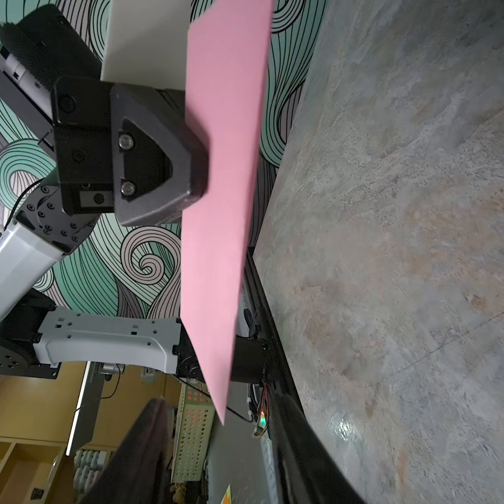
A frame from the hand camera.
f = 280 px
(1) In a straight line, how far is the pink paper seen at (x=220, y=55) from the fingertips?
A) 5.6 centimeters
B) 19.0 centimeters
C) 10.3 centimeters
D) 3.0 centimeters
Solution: C)
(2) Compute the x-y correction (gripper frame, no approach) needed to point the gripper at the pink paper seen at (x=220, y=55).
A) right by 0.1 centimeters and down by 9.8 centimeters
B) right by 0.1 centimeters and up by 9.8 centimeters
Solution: B)
